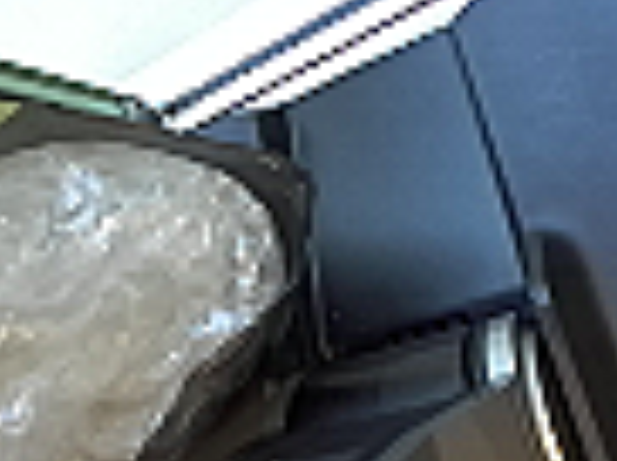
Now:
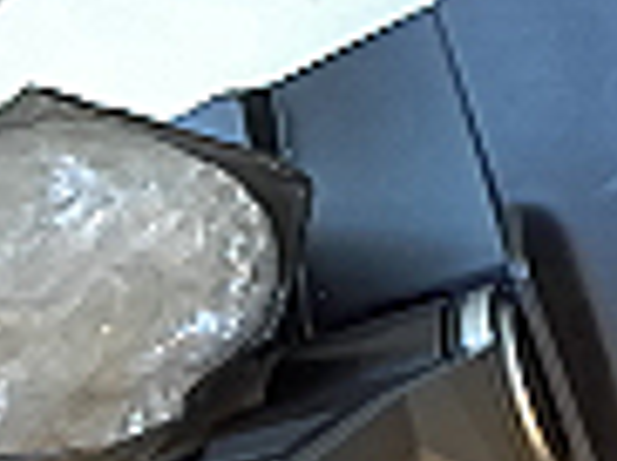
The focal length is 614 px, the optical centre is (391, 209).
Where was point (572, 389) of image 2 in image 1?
[592, 412]
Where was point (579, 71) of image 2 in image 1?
[600, 95]
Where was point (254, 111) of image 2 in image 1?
[266, 132]
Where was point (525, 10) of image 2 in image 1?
[544, 33]
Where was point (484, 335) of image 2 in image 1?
[507, 364]
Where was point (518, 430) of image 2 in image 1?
out of view
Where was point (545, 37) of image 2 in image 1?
[565, 60]
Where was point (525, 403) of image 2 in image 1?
[548, 434]
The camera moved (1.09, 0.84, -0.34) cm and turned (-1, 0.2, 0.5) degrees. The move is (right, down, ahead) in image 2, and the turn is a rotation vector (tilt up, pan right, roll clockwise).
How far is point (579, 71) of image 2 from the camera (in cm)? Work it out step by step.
Same point in image 1: (600, 95)
Lens distortion: small
Corrected for the turn = (600, 95) rotated by (1, -0.2, -0.5) degrees = (597, 82)
Parallax in x = 597 - 579 = 18 px
Pixels from centre = 597 - 391 = 206 px
Depth = (focal length * move right - pixels from centre * move ahead) / parallax = (614 * 1.09 - 206 * (-0.34)) / 18 = (669.26 - (-70.04)) / 18 = 739.3 / 18 = 41.1 cm
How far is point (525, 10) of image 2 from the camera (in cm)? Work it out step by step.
Same point in image 1: (544, 33)
Lens distortion: small
Corrected for the turn = (544, 33) rotated by (1, -0.2, -0.5) degrees = (541, 20)
Parallax in x = 541 - 525 = 16 px
Pixels from centre = 541 - 391 = 150 px
Depth = (focal length * move right - pixels from centre * move ahead) / parallax = (614 * 1.09 - 150 * (-0.34)) / 16 = (669.26 - (-51)) / 16 = 720.26 / 16 = 45.0 cm
